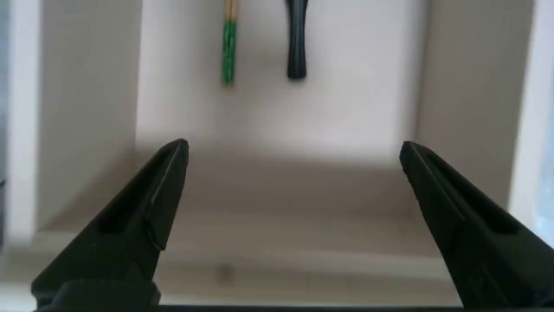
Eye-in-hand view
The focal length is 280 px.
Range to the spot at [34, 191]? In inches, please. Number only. 8.6
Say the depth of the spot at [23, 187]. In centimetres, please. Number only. 21.9
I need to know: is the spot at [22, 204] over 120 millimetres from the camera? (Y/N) Y
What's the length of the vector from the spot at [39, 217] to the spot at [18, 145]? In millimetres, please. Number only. 59
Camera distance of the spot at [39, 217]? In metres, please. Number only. 0.224
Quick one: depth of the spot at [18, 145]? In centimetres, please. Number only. 21.6
